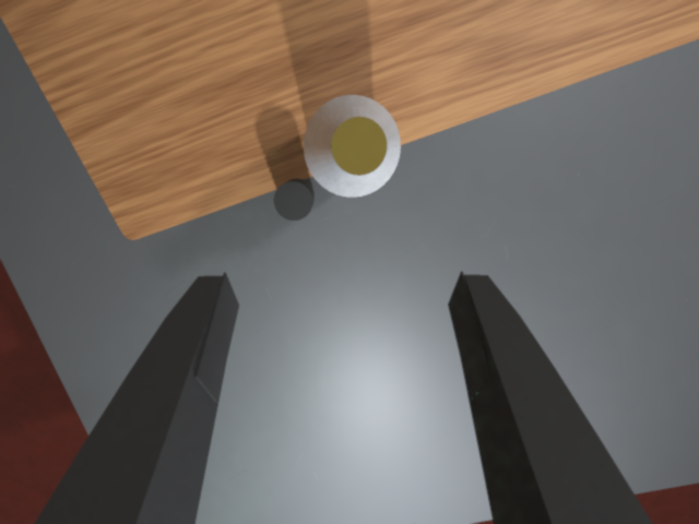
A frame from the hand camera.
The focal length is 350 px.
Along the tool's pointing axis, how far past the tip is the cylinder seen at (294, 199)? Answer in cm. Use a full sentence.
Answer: To be level with the cylinder seen at (294, 199), the gripper must still advance 20.3 cm.
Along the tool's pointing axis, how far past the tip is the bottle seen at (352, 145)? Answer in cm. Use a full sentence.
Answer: To be level with the bottle seen at (352, 145), the gripper must still advance 10.3 cm.
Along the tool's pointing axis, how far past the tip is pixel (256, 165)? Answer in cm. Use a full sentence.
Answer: To be level with pixel (256, 165), the gripper must still advance 25.5 cm.
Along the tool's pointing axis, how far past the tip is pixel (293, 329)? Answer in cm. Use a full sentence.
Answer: To be level with pixel (293, 329), the gripper must still advance 15.3 cm.
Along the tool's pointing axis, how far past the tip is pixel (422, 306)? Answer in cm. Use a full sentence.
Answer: To be level with pixel (422, 306), the gripper must still advance 17.3 cm.
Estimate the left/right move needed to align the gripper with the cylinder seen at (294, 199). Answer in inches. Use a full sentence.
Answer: Seen from the wrist camera, the cylinder seen at (294, 199) is offset from the fingertips by 1.9 in to the left.
